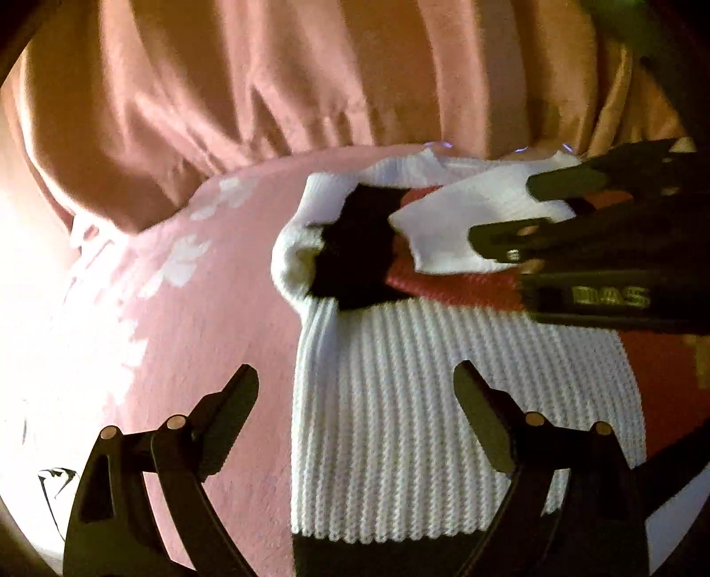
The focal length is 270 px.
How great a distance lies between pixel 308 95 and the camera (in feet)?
0.965

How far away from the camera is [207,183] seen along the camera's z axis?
1.349 ft

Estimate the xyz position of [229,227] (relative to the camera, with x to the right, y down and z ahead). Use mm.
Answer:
(-155, -76, 314)

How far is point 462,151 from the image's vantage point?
32.8 centimetres

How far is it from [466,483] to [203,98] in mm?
469

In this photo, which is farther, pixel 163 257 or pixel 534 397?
pixel 163 257

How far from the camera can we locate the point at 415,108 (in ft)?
1.034

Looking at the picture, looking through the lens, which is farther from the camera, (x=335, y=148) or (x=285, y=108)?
(x=335, y=148)

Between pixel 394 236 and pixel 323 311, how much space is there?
3.05 inches

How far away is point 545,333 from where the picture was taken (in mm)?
142

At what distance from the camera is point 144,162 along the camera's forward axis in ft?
1.015

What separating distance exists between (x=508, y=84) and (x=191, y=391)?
46.9 cm

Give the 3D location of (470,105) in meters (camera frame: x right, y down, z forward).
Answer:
(0.148, -0.231, 0.265)

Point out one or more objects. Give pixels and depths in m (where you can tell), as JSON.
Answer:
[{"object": "orange-brown curtain", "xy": [266, 80], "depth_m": 0.264}, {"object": "sleeve", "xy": [462, 218]}, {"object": "pink bedsheet", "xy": [200, 346], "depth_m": 0.201}, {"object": "small knitted sweater", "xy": [444, 391], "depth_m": 0.138}]

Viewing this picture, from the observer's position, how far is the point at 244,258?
26.4 cm

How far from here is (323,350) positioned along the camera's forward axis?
166 mm

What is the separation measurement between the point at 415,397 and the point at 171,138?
0.455 m
